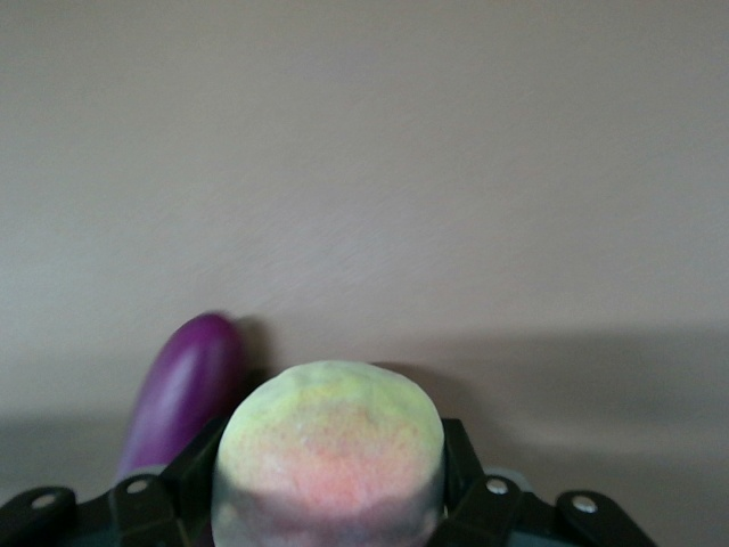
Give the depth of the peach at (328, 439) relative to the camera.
116 mm
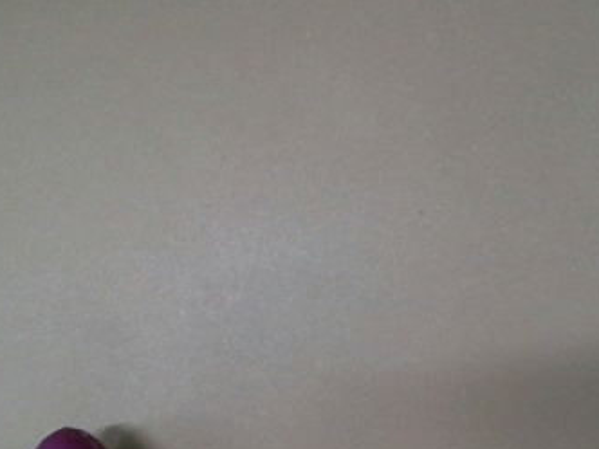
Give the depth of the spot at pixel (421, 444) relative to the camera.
212 mm
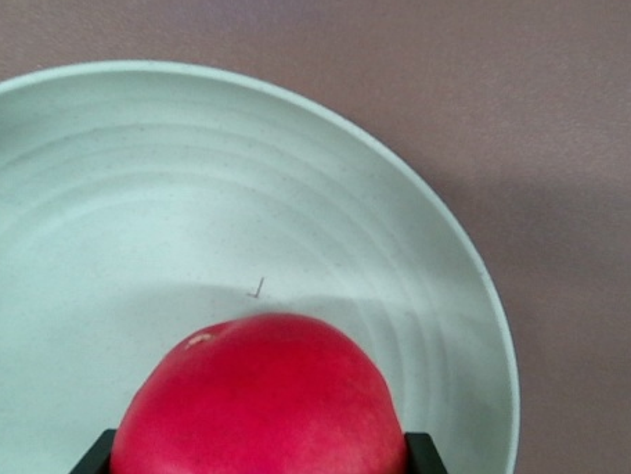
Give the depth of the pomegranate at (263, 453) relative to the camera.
111 mm
